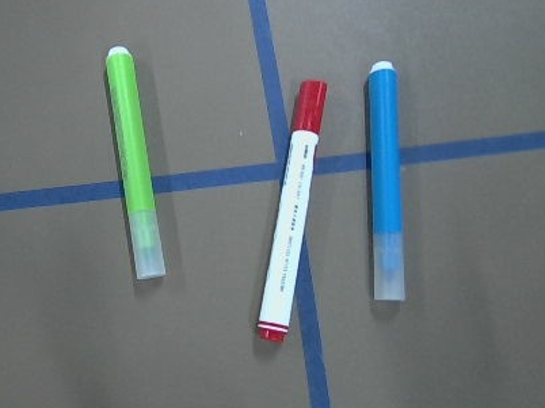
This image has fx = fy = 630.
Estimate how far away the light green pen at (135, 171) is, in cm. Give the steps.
Real size ≈ 13.2 cm
Edge pixels: (117, 46), (151, 277)
Size in pixels = √((151 − 117)² + (277 − 46)²) = 233 px
Distance = focal length × real size / size in pixels = 630 × 13.2 / 233 = 35.7 cm
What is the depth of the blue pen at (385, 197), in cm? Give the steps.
Real size ≈ 13.4 cm
Edge pixels: (381, 61), (389, 300)
Size in pixels = √((389 − 381)² + (300 − 61)²) = 239 px
Distance = focal length × real size / size in pixels = 630 × 13.4 / 239 = 35.3 cm
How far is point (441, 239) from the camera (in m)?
0.346
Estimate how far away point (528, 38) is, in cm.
37.4
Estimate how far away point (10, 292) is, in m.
0.341
